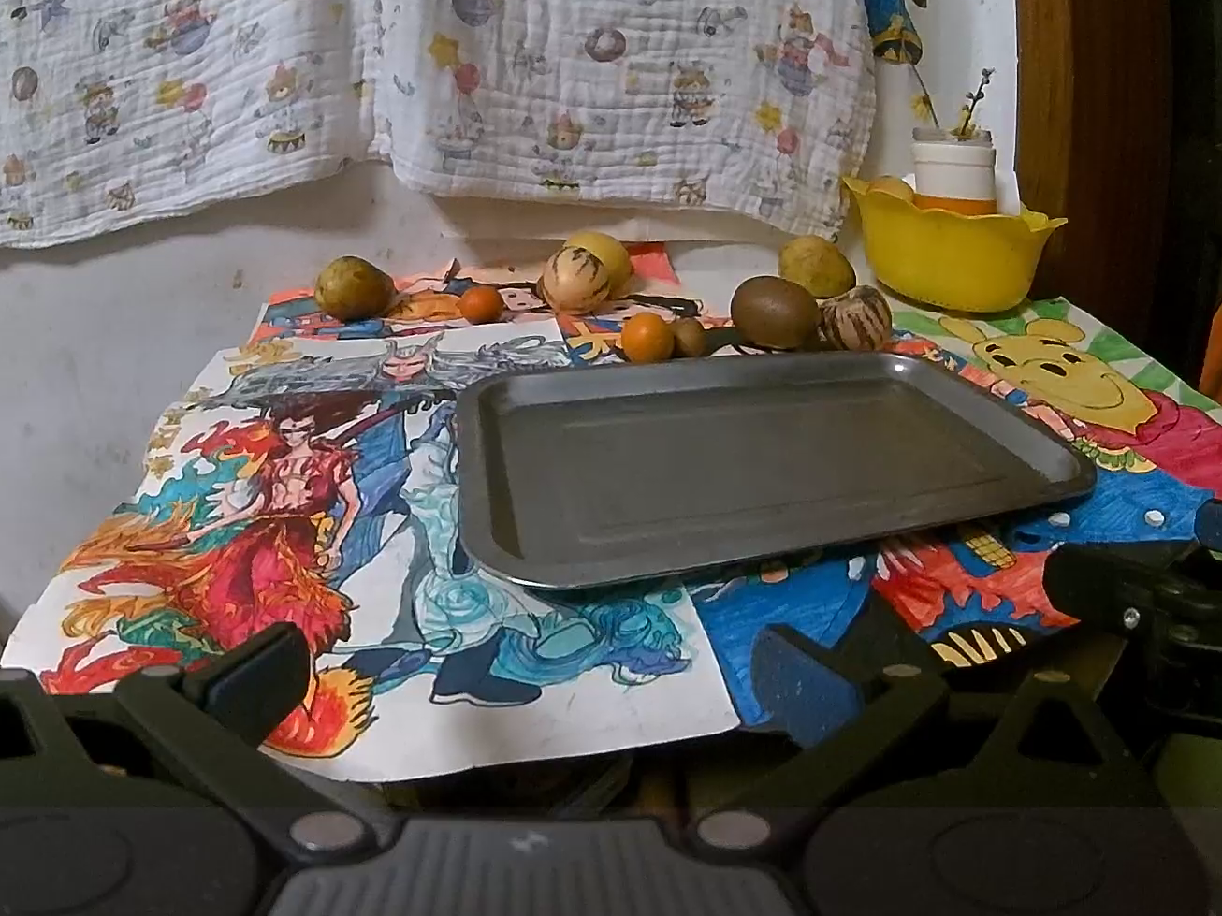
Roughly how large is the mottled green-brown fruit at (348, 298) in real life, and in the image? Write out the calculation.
Actual size ≈ 5.3 cm
Endpoints: (336, 318), (372, 264)
Size in the image = √((372 - 336)² + (318 - 264)²) = 65 px
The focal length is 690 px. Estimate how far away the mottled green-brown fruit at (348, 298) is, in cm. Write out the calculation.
Distance = focal length × actual size / size in the image = 690 × 5.3 / 65 = 56.3 cm
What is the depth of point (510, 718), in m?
0.195
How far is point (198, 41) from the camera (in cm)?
48.9
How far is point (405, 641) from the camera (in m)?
0.229
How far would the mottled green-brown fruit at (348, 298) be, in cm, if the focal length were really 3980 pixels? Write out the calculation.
Distance = focal length × actual size / size in the image = 3980 × 5.3 / 65 = 324.5 cm
